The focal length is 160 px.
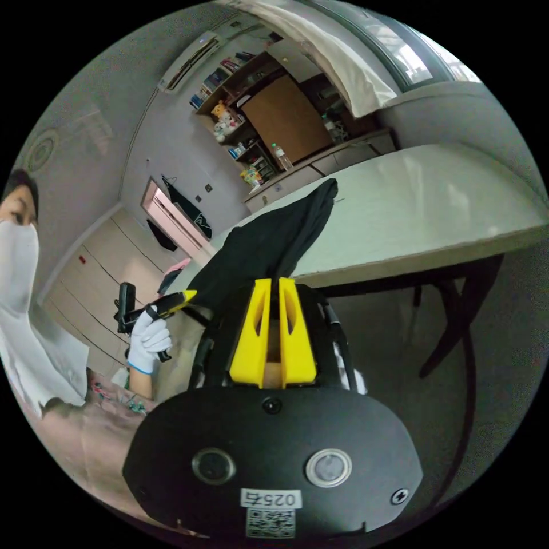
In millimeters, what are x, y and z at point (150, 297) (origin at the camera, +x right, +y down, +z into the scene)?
(-2602, 365, 2706)

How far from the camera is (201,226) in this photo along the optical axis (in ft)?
7.51

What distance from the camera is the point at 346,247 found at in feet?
0.60

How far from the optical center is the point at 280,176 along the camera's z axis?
3.684 feet

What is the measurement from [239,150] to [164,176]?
4.405 ft

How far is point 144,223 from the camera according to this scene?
2487mm

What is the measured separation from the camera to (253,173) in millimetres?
1403

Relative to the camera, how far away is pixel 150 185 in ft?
6.15

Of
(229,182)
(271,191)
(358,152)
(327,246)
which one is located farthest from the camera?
(229,182)

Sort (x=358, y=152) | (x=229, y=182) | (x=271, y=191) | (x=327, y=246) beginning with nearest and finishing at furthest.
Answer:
(x=327, y=246), (x=358, y=152), (x=271, y=191), (x=229, y=182)

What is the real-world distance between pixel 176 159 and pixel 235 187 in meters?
0.98

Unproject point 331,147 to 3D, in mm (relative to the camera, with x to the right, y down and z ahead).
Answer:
(403, -950, 889)

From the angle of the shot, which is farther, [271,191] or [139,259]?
[139,259]

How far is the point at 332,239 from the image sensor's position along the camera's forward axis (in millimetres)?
211

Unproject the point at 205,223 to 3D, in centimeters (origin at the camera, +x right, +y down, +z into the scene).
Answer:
(-112.5, -88.0, 229.9)

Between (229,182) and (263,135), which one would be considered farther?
(229,182)

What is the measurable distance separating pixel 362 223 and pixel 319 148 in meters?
1.29

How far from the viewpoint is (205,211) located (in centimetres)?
214.6

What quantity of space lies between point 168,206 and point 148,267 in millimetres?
1302

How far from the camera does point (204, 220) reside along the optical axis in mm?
2269

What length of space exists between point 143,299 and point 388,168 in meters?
3.81

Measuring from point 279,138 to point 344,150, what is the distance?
548mm

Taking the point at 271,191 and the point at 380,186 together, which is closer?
the point at 380,186
